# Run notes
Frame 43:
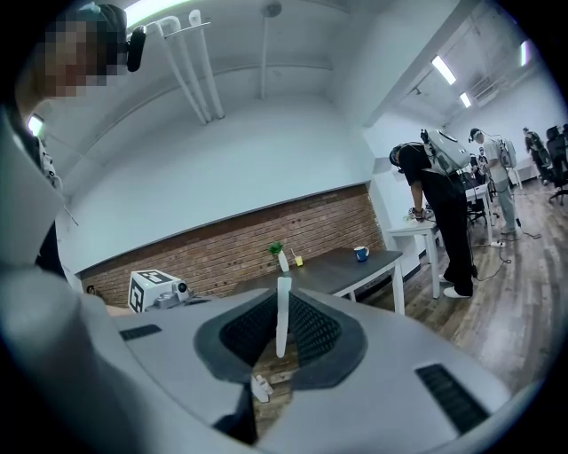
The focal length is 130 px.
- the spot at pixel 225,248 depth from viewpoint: 1.4 meters
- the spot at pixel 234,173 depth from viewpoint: 1.3 meters
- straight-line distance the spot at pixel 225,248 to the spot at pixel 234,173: 0.8 meters
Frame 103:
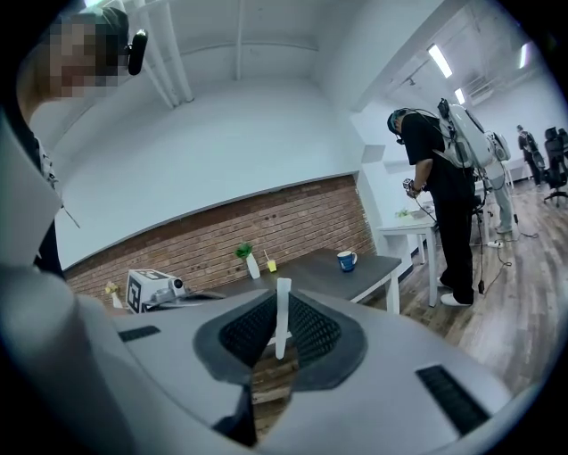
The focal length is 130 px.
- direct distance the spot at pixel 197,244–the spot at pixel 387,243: 1.9 meters
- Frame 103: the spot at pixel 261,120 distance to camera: 1.1 meters
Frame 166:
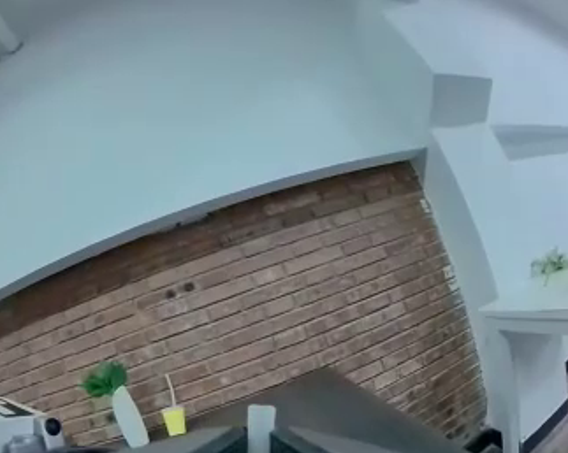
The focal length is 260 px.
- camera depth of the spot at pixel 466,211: 1.0 meters
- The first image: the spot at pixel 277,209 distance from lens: 1.5 meters
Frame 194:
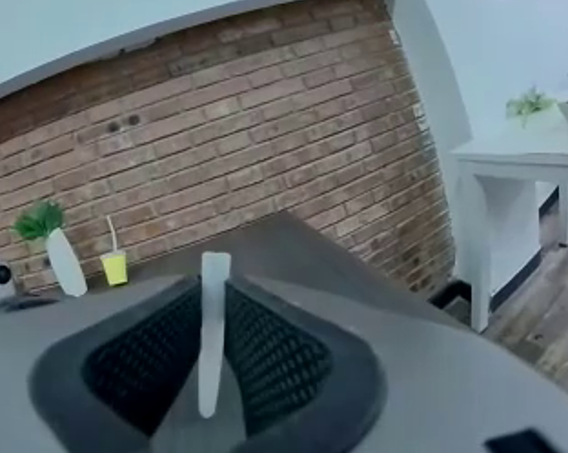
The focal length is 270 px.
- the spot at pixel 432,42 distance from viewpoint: 0.8 meters
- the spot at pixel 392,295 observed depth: 0.4 meters
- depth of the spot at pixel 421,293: 1.3 meters
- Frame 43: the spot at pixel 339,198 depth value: 1.6 meters
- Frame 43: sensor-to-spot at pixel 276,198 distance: 1.3 meters
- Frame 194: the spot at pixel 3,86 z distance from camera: 0.5 meters
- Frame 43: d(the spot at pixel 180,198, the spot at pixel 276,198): 1.0 meters
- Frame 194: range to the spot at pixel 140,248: 0.8 meters
